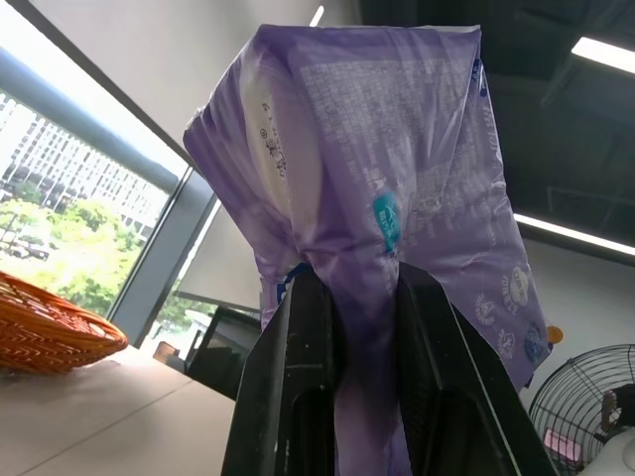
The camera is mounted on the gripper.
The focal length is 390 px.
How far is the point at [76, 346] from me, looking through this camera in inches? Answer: About 19.7 inches
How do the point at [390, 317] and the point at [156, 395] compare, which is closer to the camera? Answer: The point at [390, 317]
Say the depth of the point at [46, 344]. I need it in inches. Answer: About 18.6 inches
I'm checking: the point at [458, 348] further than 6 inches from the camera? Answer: Nope
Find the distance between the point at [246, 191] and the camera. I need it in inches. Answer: About 4.0 inches
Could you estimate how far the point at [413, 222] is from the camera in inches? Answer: About 4.4 inches
